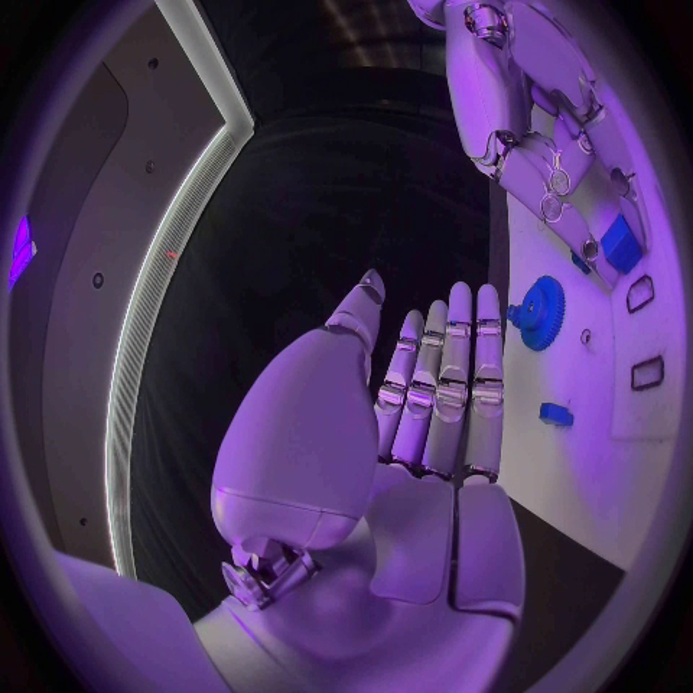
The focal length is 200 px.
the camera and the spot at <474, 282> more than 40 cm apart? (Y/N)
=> Y.
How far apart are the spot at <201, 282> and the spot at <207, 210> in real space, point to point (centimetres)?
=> 49.9 cm.
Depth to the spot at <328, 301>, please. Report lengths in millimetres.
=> 638 mm.
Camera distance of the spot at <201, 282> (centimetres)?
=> 81.1 cm.
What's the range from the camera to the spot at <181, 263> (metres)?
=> 0.906 m.
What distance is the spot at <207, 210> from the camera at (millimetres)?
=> 949 mm.
